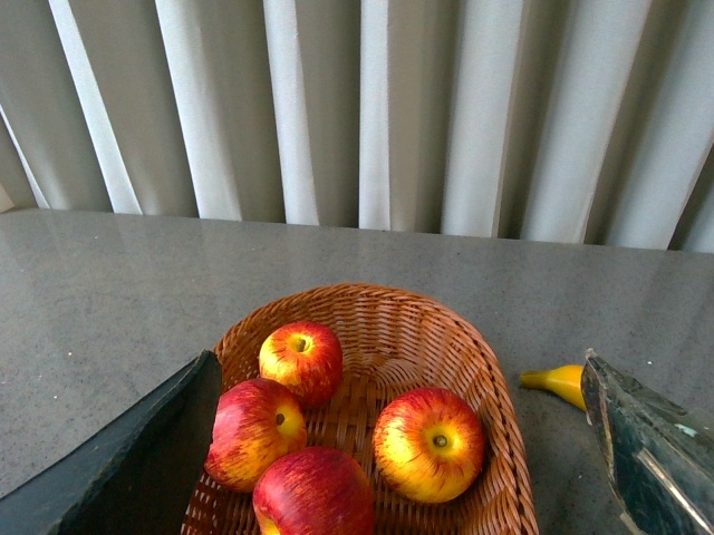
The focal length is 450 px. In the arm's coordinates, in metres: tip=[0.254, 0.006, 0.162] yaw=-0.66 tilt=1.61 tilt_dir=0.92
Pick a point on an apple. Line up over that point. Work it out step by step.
Apple: pixel (316, 490)
Going straight down, the gripper lands: below the image
Error right in the image ≈ -0.027 m
Error up in the image ≈ 0.073 m
Image right, in the arm's axes = (cos(yaw), sin(yaw)) = (cos(-0.66), sin(-0.66)) = (0.790, -0.613)
Image up, in the arm's axes = (-sin(yaw), cos(yaw)) = (0.613, 0.790)
Move = error right · image right + error up · image up = -0.027 · (0.790, -0.613) + 0.073 · (0.613, 0.790) = (0.023, 0.074) m
Goal = tip + move = (0.254, 0.006) + (0.023, 0.074) = (0.277, 0.080) m
Length of the move = √(0.023² + 0.074²) = 0.077 m
Lined up to begin with (within 0.02 m)? 0.077 ≥ 0.02, so no
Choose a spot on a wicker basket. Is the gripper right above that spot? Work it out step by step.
Wicker basket: pixel (405, 342)
Going straight down, the gripper lands: below the image
Error right in the image ≈ 0.043 m
Error up in the image ≈ 0.270 m
Image right, in the arm's axes = (cos(yaw), sin(yaw)) = (cos(-0.66), sin(-0.66)) = (0.790, -0.613)
Image up, in the arm's axes = (-sin(yaw), cos(yaw)) = (0.613, 0.790)
Move = error right · image right + error up · image up = 0.043 · (0.790, -0.613) + 0.270 · (0.613, 0.790) = (0.199, 0.187) m
Goal = tip + move = (0.254, 0.006) + (0.199, 0.187) = (0.453, 0.193) m
Length of the move = √(0.199² + 0.187²) = 0.273 m
Lined up (within 0.02 m)? 0.273 ≥ 0.02, so no
